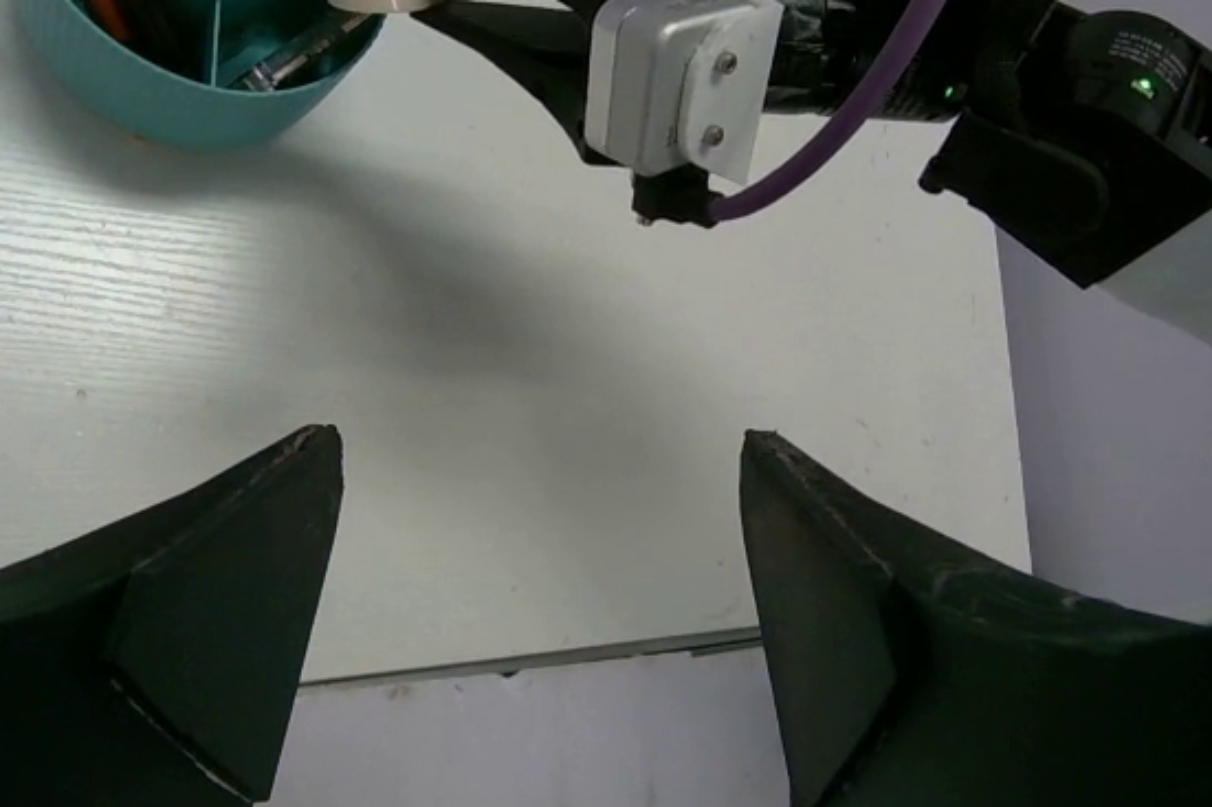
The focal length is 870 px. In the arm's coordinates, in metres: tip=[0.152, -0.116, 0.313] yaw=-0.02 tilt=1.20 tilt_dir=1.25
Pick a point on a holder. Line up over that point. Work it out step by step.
Holder: at (238, 7)
Going straight down, the gripper lands at: (156, 495)
Offset right in the image ~ -0.006 m, after correcting for the viewing angle (in raw pixels, the point is right of the landing spot)
Offset up in the image ~ 0.197 m
Image right, in the arm's axes = (cos(yaw), sin(yaw)) = (cos(-0.02), sin(-0.02)) = (1.000, -0.020)
Image up, in the arm's axes = (-sin(yaw), cos(yaw)) = (0.020, 1.000)
Move = offset right * image right + offset up * image up = -0.006 * (1.000, -0.020) + 0.197 * (0.020, 1.000) = (-0.002, 0.197) m
Target = tip + move = (0.152, -0.116) + (-0.002, 0.197) = (0.150, 0.081) m
Distance to move = sqrt((-0.002)**2 + 0.197**2) = 0.197 m
Lined up before moving (within 0.02 m)? 0.197 >= 0.02, so no
